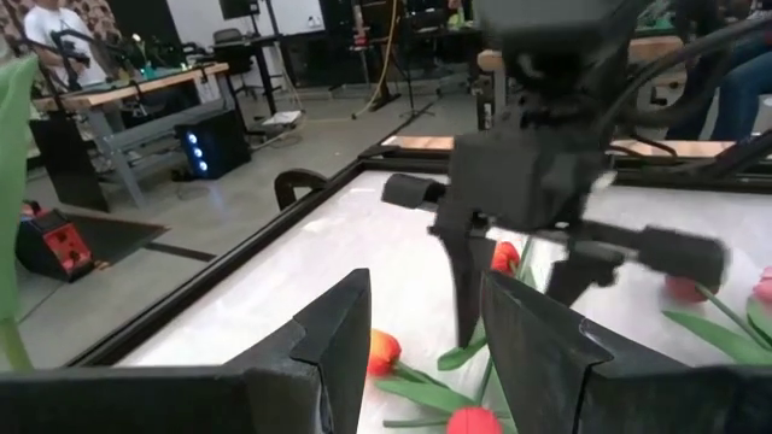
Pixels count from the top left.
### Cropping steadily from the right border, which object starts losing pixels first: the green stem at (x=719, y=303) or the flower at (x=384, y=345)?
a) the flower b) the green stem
b)

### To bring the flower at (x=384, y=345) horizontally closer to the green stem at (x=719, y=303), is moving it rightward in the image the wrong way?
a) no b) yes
a)

